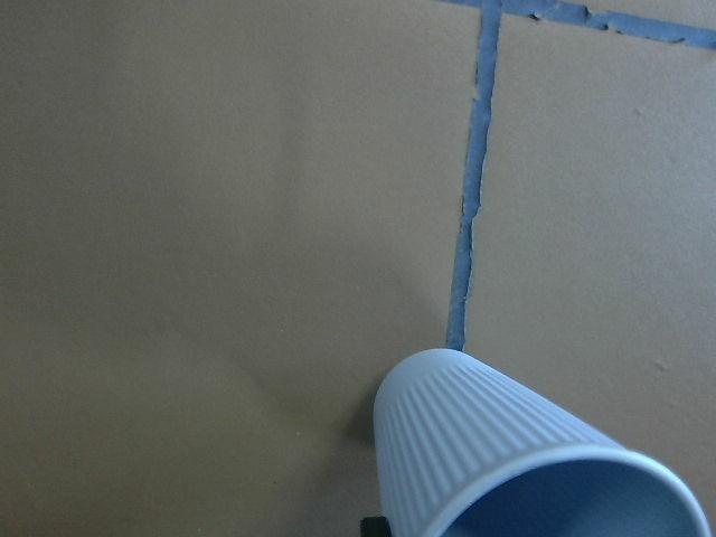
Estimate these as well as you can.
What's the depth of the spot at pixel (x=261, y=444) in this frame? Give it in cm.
Looks like 23.5 cm.
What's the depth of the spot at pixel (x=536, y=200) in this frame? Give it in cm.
Looks like 24.8 cm.
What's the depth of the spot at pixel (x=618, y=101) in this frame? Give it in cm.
Looks like 25.2 cm.
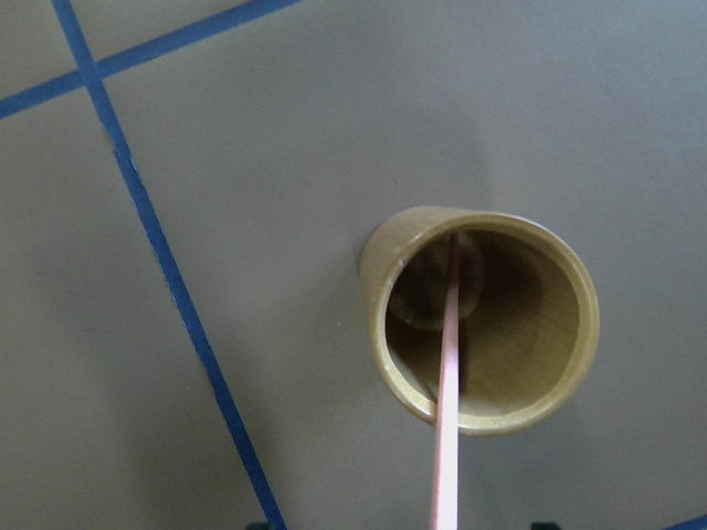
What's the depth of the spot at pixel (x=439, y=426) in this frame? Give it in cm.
Looks like 15.4 cm.
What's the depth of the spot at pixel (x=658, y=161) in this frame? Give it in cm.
Looks like 29.8 cm.
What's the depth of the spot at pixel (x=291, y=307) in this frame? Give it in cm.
Looks like 31.0 cm.
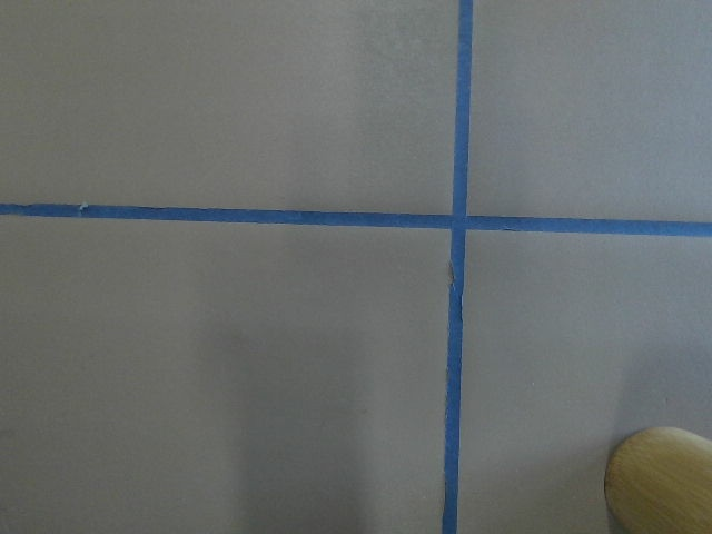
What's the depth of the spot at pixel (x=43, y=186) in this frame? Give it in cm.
Looks like 39.6 cm.
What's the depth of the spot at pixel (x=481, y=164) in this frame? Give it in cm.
Looks like 37.4 cm.
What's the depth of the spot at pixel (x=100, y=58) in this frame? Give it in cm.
Looks like 40.2 cm.
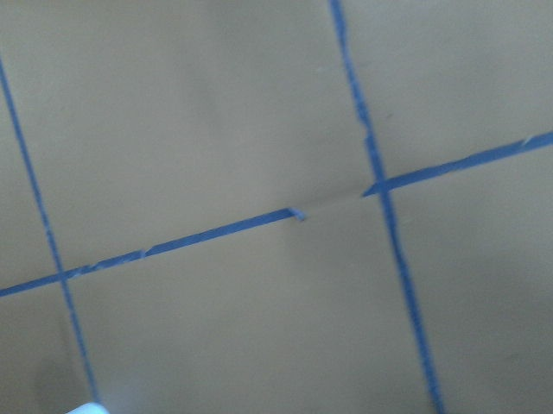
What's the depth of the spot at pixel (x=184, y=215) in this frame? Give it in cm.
Looks like 42.4 cm.
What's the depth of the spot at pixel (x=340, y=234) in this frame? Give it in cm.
Looks like 37.4 cm.
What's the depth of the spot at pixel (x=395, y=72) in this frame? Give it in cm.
Looks like 34.2 cm.
